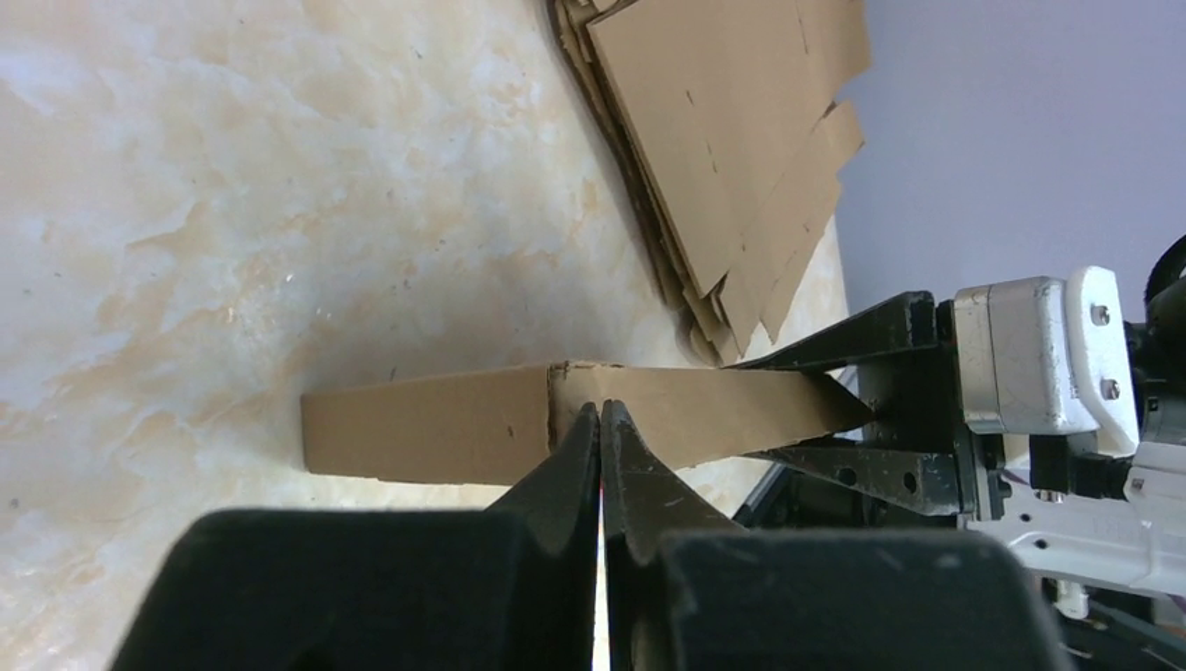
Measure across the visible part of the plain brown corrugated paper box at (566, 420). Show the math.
Real size ≈ 23.0 cm
Opposite edges: (304, 446), (848, 393)
Size in pixels = sqrt((848 - 304)^2 + (446 - 393)^2) = 547 px
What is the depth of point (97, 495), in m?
0.181
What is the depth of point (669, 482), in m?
0.094
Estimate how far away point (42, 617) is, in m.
0.171
